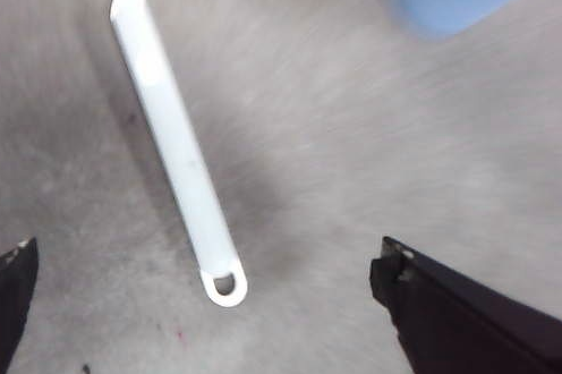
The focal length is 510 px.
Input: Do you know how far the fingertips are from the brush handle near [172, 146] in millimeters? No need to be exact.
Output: About 143 millimetres
